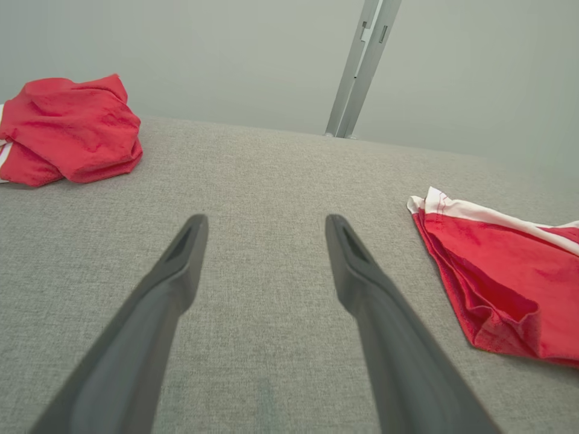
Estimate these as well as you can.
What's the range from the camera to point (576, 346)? About 20.4 cm.
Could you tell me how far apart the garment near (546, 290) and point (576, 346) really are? About 4.8 cm.
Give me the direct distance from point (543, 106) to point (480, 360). About 93.7 cm.
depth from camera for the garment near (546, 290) About 24.2 cm.
